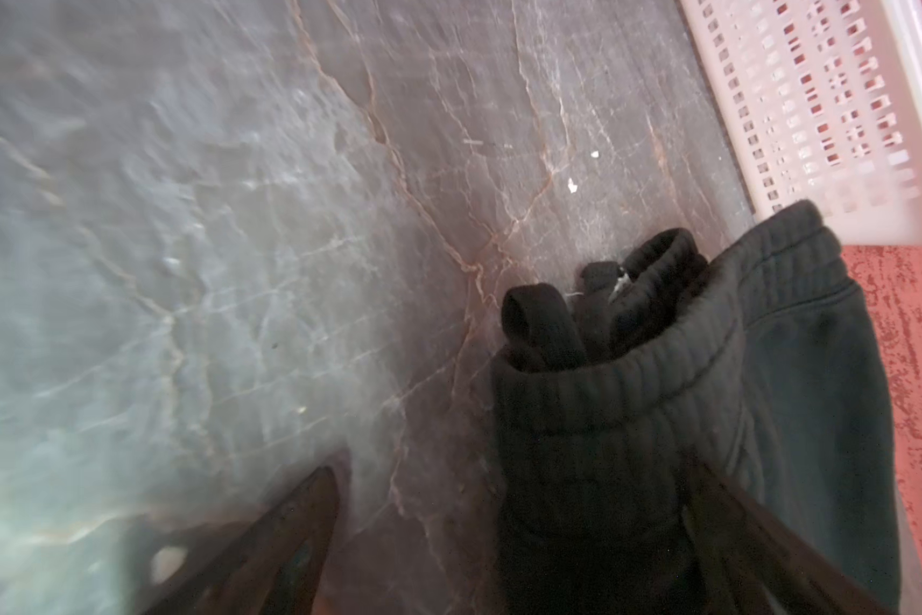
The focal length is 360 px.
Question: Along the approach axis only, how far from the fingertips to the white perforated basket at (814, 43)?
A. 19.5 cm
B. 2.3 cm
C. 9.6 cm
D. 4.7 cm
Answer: A

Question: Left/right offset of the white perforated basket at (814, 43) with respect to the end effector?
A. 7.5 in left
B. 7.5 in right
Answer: B

